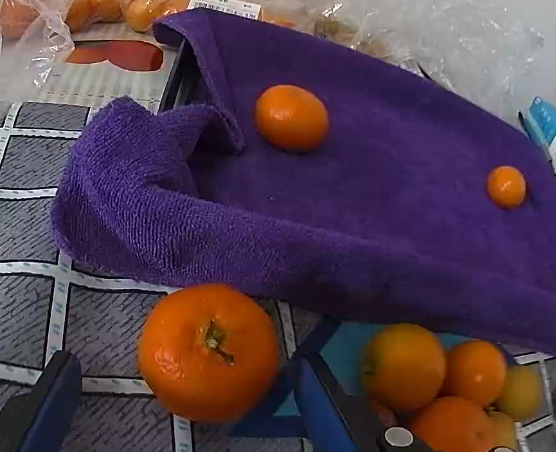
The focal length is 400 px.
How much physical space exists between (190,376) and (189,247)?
4.6 centimetres

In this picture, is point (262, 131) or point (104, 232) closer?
point (104, 232)

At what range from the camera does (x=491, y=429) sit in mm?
118

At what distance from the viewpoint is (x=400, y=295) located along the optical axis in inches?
5.89

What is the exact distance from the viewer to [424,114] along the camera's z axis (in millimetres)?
311

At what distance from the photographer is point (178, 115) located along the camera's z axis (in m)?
0.148

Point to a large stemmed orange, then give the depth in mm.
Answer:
(207, 354), 96 mm

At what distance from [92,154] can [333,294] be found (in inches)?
3.91

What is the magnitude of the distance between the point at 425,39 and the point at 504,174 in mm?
177

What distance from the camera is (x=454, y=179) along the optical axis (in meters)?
0.268

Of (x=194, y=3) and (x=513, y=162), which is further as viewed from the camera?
(x=513, y=162)

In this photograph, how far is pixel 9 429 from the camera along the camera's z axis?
6.0cm

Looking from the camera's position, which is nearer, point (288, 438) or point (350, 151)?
point (288, 438)

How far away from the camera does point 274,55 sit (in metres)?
0.268

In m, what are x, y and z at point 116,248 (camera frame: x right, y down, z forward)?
(-0.055, 0.007, 0.127)

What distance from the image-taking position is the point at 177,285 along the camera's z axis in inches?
5.53

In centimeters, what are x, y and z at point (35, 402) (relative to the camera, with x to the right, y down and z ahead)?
(-5.4, 4.0, 7.1)

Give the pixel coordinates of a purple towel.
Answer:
(355, 209)

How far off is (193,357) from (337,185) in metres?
0.137
